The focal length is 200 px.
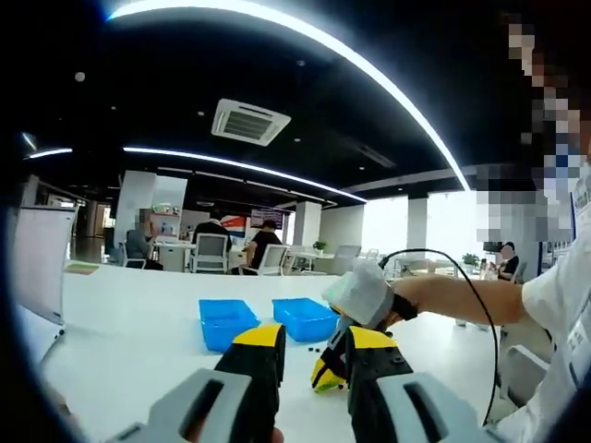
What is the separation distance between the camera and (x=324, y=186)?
4812mm

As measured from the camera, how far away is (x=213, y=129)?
2217 millimetres

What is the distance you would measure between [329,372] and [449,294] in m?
0.212

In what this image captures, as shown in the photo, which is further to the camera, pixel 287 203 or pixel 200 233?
pixel 287 203

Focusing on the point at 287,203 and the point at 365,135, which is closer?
the point at 365,135

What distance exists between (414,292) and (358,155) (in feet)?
11.619

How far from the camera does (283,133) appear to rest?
2729 mm

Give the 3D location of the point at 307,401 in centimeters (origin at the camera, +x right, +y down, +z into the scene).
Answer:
(-0.2, 23.1, 20.5)

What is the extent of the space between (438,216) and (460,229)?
65.4 centimetres

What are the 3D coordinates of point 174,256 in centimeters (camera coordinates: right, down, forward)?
(-208.5, 27.2, 251.1)

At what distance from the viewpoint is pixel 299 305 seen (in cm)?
56.8

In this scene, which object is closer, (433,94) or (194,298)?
(194,298)

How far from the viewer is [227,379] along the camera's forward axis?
0.055 m

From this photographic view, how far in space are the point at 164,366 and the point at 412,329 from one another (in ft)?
1.996

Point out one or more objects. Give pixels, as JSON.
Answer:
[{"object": "white table", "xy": [128, 322]}, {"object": "black cable", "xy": [487, 313]}]

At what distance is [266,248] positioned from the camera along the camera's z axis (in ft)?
7.789

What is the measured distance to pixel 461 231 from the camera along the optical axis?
3.425 meters

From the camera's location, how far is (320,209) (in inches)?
220.43
